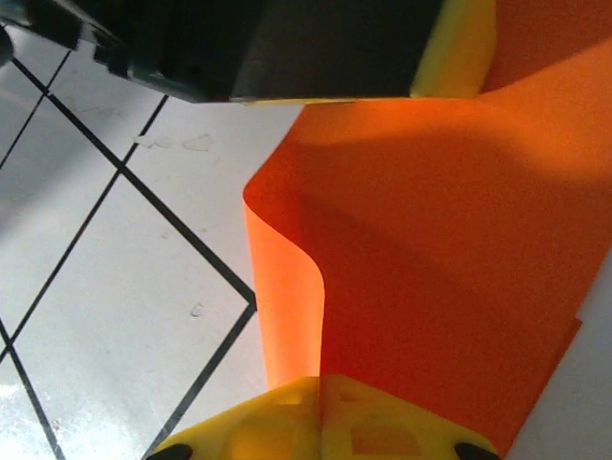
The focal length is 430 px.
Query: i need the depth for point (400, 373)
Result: About 10.8 centimetres from the camera.
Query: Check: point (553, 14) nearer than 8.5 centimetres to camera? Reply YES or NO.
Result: NO
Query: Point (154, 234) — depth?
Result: Roughly 16.9 centimetres from the viewpoint.
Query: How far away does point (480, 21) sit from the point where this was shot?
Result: That's 9.5 centimetres.
